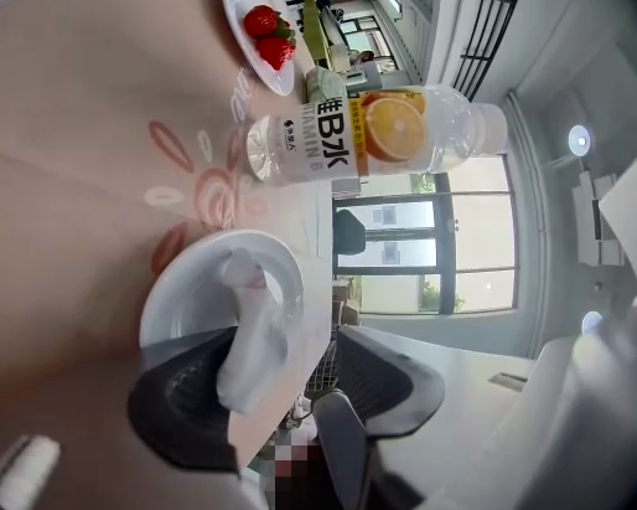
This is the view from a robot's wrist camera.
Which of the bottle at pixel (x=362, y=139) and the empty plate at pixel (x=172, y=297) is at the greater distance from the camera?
The bottle is the farther one.
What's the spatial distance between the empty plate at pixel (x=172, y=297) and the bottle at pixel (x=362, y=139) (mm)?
Roughly 133 millimetres in a straight line.
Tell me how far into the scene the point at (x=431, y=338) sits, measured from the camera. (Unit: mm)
Close to 3407 millimetres.
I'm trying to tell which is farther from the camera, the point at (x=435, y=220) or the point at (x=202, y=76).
The point at (x=435, y=220) is the farther one.
